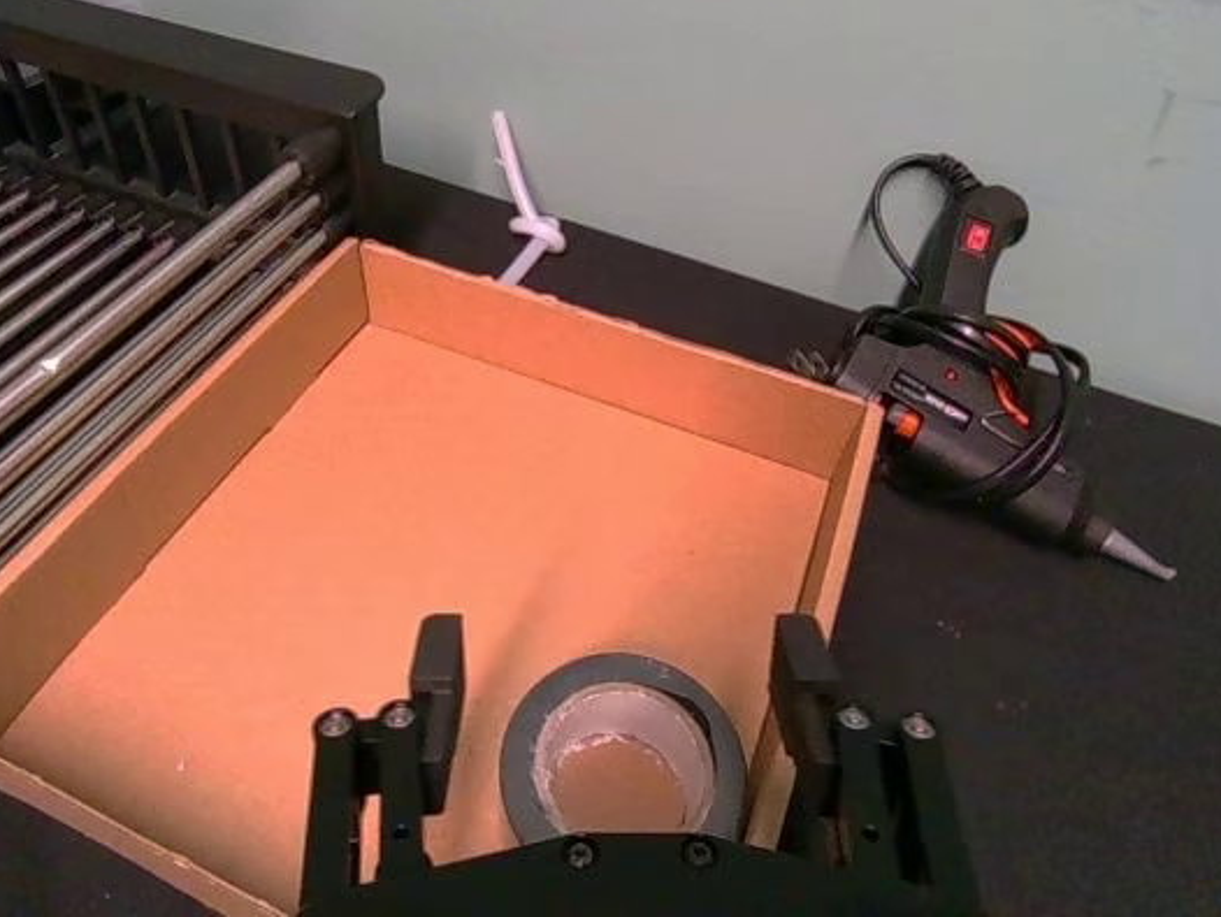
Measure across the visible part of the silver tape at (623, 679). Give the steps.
True size ≈ 5.7 cm
Edge pixels: (501, 750), (740, 744)
Size in the image = √((740 − 501)² + (750 − 744)²) = 239 px
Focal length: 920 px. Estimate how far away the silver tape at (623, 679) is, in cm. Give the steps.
Distance = focal length × true size / size in the image = 920 × 5.7 / 239 = 21.9 cm
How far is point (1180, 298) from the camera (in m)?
0.336
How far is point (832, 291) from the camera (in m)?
0.398
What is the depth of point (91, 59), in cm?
34.8
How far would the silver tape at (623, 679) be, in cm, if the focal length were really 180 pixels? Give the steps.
Distance = focal length × true size / size in the image = 180 × 5.7 / 239 = 4.3 cm
